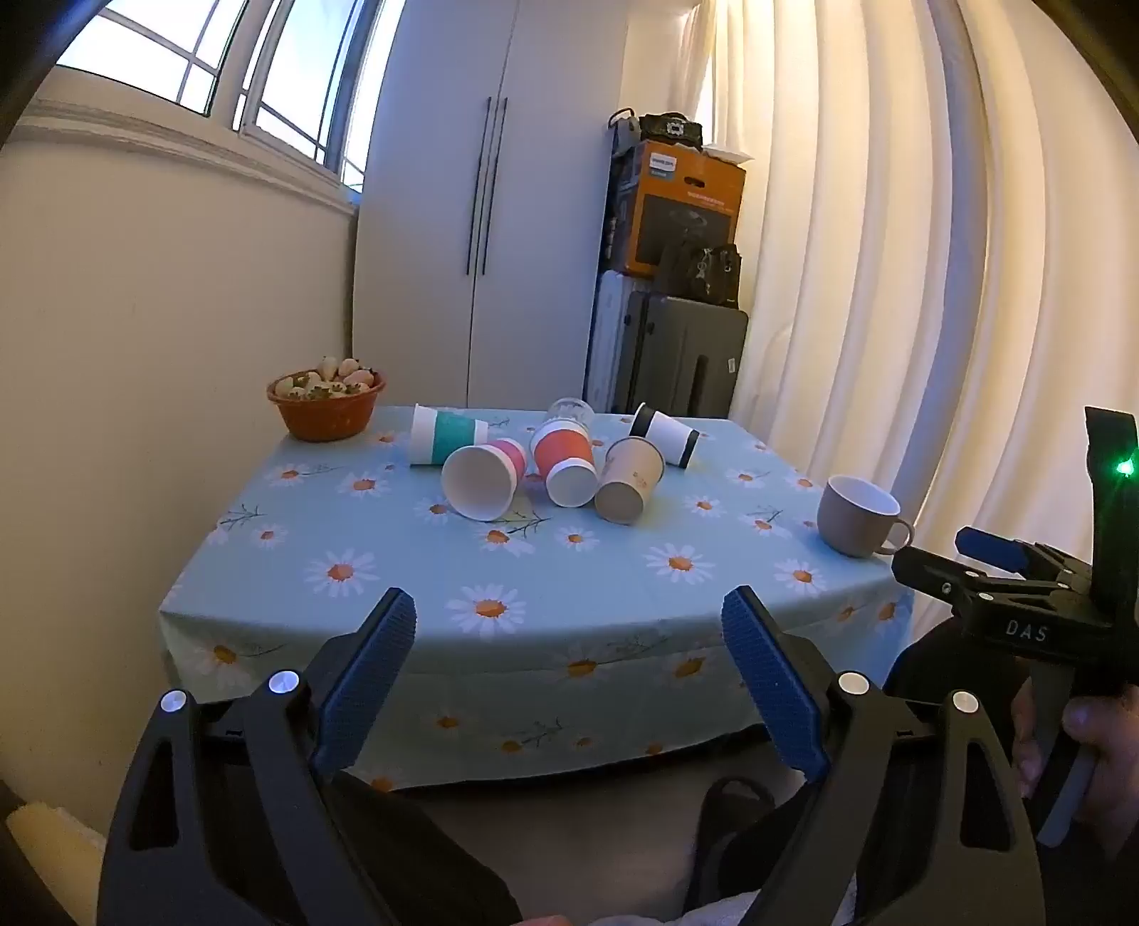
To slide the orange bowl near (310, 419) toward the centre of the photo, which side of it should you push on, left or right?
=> left
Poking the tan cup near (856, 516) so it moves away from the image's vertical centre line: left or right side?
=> left
